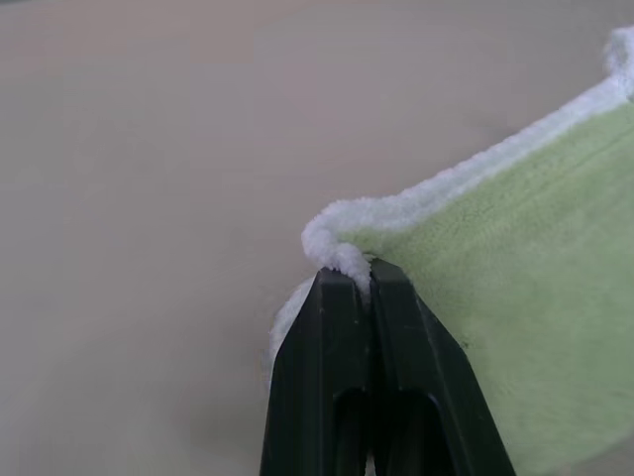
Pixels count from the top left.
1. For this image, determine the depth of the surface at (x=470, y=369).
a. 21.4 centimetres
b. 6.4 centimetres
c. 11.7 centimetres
b
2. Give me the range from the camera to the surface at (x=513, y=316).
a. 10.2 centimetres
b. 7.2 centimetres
a
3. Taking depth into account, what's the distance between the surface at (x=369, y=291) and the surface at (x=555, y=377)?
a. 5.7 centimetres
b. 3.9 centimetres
a
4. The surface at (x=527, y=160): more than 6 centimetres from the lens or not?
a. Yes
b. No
a
